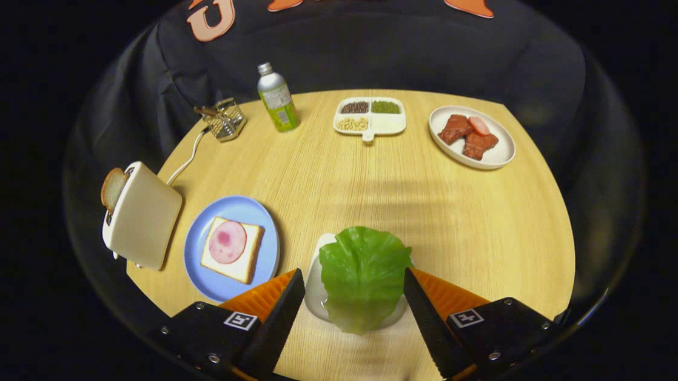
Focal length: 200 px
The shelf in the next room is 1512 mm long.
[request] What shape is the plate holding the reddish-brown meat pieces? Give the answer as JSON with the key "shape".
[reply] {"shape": "round"}
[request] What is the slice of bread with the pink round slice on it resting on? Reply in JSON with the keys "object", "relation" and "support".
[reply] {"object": "slice of bread", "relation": "on", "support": "blue plate"}
[request] How far away does the small white tray @ (316, 290) sit from the point where this was shot in centimetres?
[reply] Approx. 22.9 cm
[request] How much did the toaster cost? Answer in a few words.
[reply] Can't tell from the photo.
[request] How much is the distance from the round wooden table @ (385, 190) to the small white tray @ (316, 290) in centimetres?
[reply] Approx. 20.0 cm
[request] Does the camera see the green bottle @ (278, 98) at a greater distance than the blue plate @ (198, 251)? (Y/N)
[reply] Y
[request] I need the actual distance from the blue plate @ (198, 251) to the green bottle @ (278, 98), not the on-screen one. (Unit: centimetres)
[reply] Approx. 37.7 cm
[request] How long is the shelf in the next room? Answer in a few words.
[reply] 1512 mm
